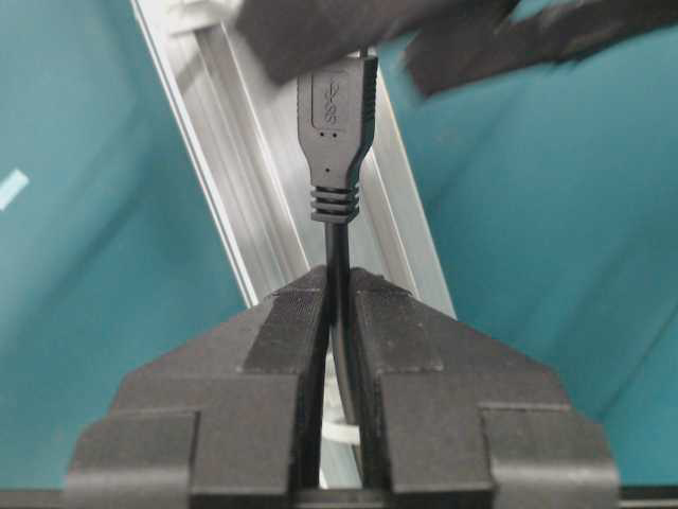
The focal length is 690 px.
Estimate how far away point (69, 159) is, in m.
0.206
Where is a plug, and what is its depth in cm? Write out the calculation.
Location: (335, 94)
Opposite edges: (337, 60), (337, 223)
Size in pixels = 223 - 60 = 163 px
Real size ~ 3.6 cm
Depth = focal length * real size / size in pixels = 690 * 3.6 / 163 = 15.2 cm
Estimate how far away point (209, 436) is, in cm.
7.4
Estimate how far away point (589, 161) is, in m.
0.256
